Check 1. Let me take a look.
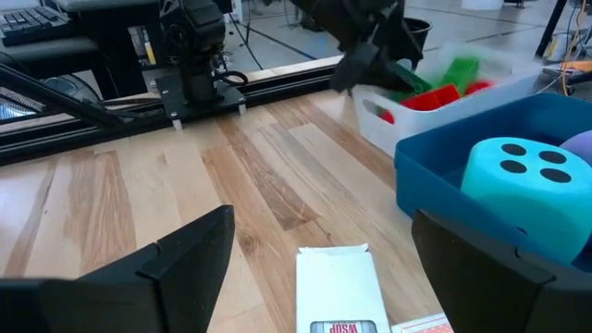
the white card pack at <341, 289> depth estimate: 22cm.
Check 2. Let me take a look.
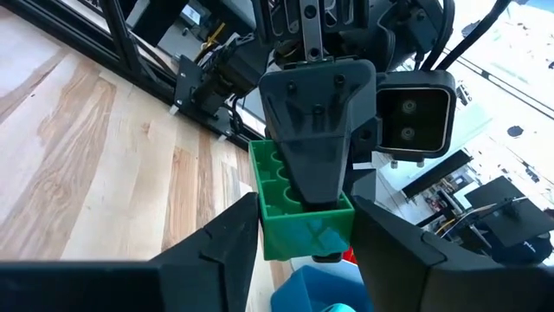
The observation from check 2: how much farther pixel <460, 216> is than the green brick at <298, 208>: 280cm.
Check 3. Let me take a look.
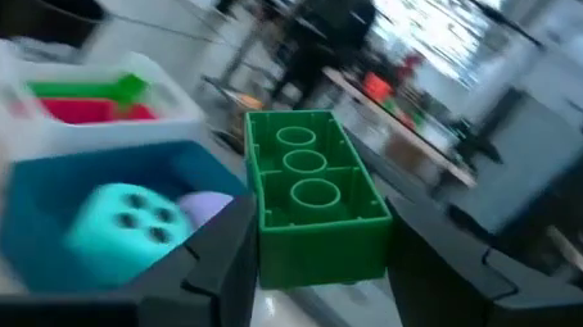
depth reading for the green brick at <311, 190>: 11cm.
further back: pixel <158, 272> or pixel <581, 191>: Pixel <581, 191>.
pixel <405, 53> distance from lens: 414cm.
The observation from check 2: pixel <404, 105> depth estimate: 18cm.
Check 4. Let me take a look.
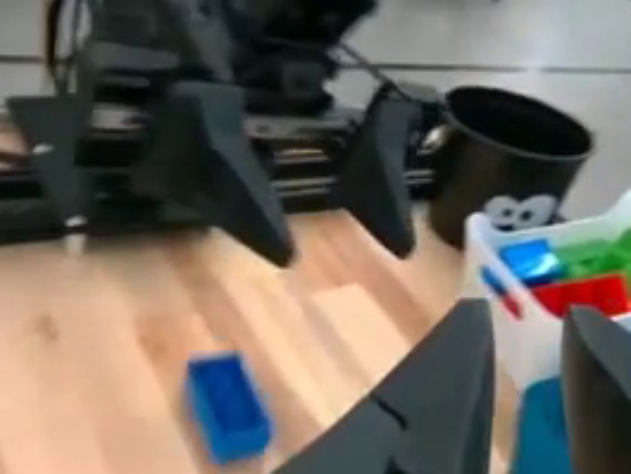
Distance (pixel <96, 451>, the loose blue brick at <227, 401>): 8cm.
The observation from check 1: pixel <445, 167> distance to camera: 34cm.
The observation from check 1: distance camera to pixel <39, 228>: 31cm.
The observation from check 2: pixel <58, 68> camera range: 37cm.
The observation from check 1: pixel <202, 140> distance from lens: 44cm.
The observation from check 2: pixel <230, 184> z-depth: 49cm.
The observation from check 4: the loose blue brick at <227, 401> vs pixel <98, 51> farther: The loose blue brick at <227, 401>.
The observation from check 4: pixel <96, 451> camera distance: 45cm.
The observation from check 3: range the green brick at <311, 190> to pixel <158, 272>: 5cm.
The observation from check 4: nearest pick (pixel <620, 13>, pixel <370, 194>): Pixel <370, 194>.
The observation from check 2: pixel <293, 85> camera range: 14cm.
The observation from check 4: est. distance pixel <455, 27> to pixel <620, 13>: 192cm.
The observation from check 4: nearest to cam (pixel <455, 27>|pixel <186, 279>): Pixel <186, 279>.
